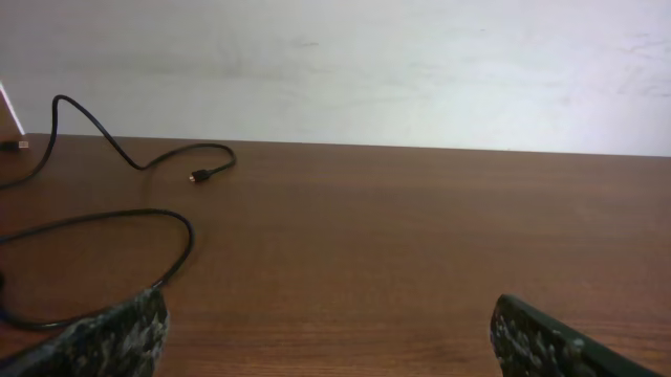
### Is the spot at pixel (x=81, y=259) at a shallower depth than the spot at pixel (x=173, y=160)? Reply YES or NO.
YES

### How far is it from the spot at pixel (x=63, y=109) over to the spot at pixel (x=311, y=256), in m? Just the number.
0.562

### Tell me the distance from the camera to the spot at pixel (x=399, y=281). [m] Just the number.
0.338

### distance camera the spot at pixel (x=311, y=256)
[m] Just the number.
0.364

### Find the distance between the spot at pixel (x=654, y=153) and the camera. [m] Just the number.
0.637

